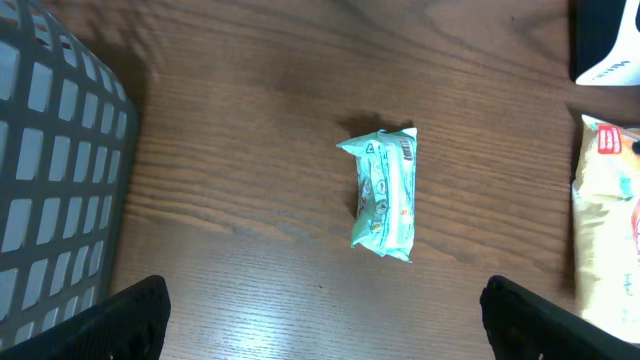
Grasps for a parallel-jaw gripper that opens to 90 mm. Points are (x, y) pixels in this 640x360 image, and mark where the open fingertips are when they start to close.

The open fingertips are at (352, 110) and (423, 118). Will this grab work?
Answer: No

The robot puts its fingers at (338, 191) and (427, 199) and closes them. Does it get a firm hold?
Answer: Yes

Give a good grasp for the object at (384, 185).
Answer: [[346, 188], [419, 194]]

